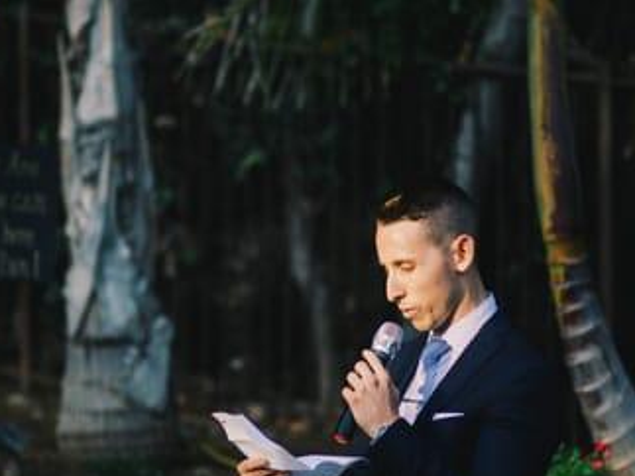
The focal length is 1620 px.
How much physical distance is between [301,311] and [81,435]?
4.68 m

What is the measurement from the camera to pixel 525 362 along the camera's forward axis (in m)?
3.48

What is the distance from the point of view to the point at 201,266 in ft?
41.7

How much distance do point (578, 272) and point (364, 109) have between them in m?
5.34

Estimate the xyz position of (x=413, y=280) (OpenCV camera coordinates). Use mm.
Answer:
(209, 92, 3533)

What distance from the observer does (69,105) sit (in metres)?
9.10

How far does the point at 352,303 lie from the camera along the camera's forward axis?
12.3m

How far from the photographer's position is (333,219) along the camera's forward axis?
435 inches

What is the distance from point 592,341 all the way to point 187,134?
5362 mm

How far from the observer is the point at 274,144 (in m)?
12.2

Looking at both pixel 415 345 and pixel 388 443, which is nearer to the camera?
pixel 388 443

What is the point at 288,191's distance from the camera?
491 inches

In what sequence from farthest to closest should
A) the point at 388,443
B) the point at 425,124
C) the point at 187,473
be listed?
1. the point at 425,124
2. the point at 187,473
3. the point at 388,443

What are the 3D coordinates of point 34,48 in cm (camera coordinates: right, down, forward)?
(-206, -138, 1183)

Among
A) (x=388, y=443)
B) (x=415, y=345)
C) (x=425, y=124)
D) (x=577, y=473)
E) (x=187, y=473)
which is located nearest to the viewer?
(x=388, y=443)

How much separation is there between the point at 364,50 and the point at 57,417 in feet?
9.95

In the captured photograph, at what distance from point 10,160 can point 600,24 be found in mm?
4668

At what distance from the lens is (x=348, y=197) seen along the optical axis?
12319 mm

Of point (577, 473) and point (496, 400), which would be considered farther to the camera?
point (577, 473)

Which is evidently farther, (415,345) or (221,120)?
(221,120)

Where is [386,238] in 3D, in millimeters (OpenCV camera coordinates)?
(151, 2, 3571)

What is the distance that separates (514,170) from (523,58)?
80 cm

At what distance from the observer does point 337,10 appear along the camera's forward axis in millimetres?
11487
